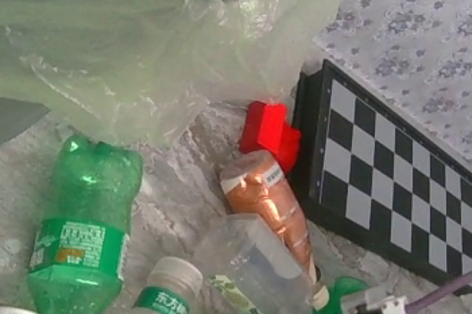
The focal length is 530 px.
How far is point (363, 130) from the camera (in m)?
0.633
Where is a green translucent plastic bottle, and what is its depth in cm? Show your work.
Location: (74, 270)
Endpoints: (34, 249), (120, 264)
Apparent size = √((120 - 34)² + (264 - 249)²) = 87 px
True size ≈ 5.6 cm
Depth = focal length × true size / apparent size = 530 × 5.6 / 87 = 34.1 cm
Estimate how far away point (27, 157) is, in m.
0.390
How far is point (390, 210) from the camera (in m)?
0.627
